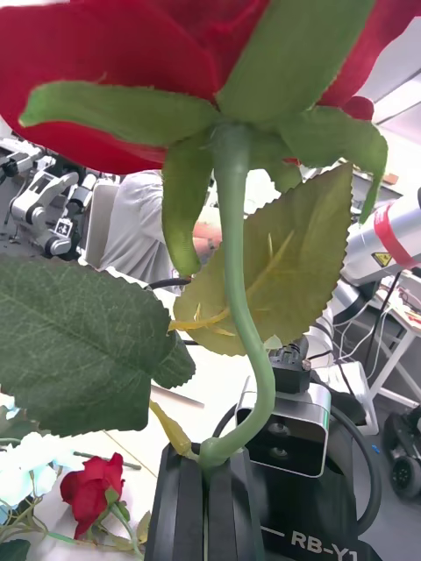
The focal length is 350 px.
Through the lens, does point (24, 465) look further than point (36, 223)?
No

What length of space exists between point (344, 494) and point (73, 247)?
101.62 inches

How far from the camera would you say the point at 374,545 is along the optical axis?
1497 millimetres

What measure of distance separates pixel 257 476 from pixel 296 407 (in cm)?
7.5

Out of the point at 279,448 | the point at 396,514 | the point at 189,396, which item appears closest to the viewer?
the point at 279,448

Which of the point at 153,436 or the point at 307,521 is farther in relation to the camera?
the point at 153,436

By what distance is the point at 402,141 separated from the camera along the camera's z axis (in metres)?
4.720

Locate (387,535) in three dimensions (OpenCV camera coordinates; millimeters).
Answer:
(827, 1181, 1576)

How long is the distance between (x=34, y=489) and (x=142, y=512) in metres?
0.174

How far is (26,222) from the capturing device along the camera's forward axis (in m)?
2.063

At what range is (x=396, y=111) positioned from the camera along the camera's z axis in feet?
14.215

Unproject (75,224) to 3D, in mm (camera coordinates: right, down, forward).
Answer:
(-805, -341, 2084)

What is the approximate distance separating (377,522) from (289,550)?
6.349ft

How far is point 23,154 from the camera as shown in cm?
219.1

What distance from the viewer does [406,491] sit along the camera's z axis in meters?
1.782

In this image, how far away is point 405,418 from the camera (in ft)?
7.319

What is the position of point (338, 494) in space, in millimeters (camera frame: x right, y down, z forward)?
(73, 120, 191)

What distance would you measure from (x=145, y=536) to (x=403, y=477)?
1952 millimetres

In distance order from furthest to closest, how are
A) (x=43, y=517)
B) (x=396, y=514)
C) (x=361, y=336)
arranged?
1. (x=361, y=336)
2. (x=396, y=514)
3. (x=43, y=517)

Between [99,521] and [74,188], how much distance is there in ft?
6.824

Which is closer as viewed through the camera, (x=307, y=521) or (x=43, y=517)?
(x=307, y=521)

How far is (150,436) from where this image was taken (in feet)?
1.939

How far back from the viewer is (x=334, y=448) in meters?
0.223
